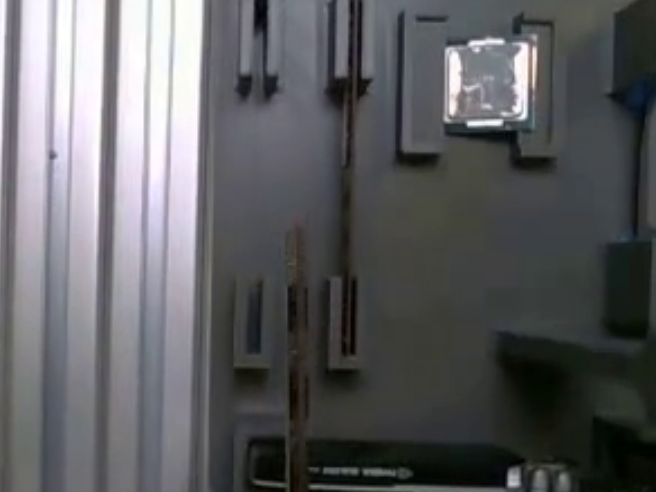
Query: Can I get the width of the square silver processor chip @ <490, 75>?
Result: The span of the square silver processor chip @ <490, 75> from edge to edge is 3.3 centimeters.
